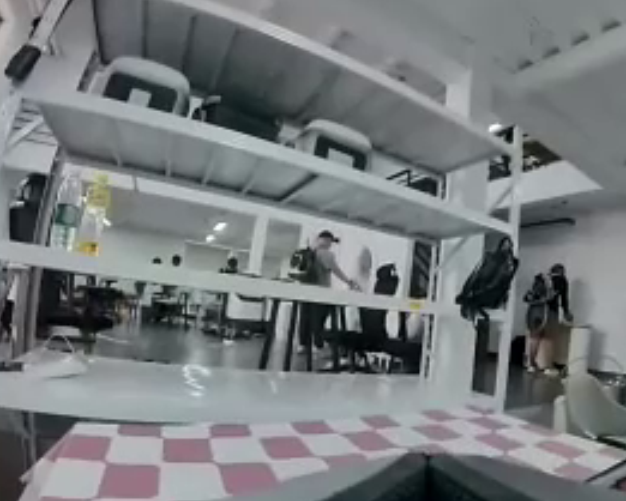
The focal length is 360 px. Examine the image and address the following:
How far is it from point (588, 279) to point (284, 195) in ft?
15.675

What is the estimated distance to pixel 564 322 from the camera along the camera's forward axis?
4268 mm

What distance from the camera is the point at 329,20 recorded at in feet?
7.009

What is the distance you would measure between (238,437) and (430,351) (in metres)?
1.792

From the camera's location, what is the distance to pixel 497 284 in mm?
1476

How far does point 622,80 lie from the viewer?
2.027 metres

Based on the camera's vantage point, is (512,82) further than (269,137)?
Yes

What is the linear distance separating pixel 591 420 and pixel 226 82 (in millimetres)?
2139

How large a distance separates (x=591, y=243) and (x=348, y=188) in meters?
4.740

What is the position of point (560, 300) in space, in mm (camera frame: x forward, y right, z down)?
(4363, 3535, 712)

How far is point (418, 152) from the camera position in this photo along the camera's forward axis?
1985mm

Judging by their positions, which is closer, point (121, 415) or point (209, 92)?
point (121, 415)

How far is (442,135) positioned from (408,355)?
5.701 feet

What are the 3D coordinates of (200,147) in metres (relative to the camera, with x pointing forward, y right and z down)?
(1.253, -0.390, -0.348)

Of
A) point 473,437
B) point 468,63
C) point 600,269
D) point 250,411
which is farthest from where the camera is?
point 600,269

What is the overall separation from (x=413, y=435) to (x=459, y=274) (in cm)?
166.0

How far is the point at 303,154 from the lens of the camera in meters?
1.240

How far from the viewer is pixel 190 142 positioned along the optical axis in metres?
1.211

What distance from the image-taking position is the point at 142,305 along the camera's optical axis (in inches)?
256.55

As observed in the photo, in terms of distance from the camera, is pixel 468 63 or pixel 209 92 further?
pixel 468 63

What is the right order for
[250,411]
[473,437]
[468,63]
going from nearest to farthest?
1. [473,437]
2. [250,411]
3. [468,63]

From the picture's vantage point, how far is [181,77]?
4.204 feet

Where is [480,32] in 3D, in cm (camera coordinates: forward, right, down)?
(218.8, 109.7, -160.2)
